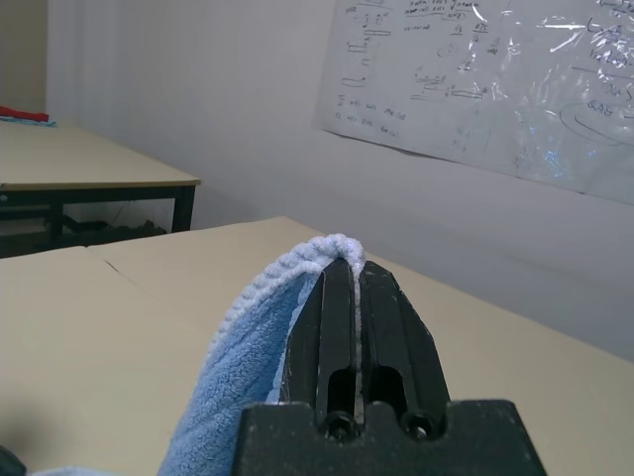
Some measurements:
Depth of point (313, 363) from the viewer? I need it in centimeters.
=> Somewhere near 8.1cm.
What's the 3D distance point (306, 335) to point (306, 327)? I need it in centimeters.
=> 0.3cm or so.
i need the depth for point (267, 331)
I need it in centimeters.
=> Estimated at 13.2cm.
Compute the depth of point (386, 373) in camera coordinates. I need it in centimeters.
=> 7.8cm, roughly.
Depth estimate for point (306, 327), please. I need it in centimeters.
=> Depth: 9.2cm.
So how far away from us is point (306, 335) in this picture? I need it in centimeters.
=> Around 9.0cm.
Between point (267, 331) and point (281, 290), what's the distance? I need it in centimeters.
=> Best guess: 1.6cm.
